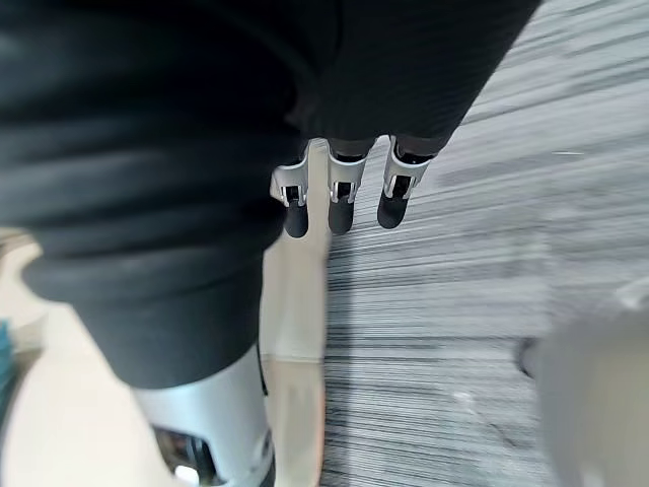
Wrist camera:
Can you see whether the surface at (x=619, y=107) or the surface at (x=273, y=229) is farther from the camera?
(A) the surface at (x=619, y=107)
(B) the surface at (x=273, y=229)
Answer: A
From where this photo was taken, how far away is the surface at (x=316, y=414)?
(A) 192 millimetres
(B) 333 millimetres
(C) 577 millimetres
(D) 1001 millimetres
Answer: C
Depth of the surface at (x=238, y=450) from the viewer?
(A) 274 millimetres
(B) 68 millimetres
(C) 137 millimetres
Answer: B
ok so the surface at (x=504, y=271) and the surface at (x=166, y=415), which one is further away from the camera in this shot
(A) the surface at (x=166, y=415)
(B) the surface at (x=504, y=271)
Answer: B
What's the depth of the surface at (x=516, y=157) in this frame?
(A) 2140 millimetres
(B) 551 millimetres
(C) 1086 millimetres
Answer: B
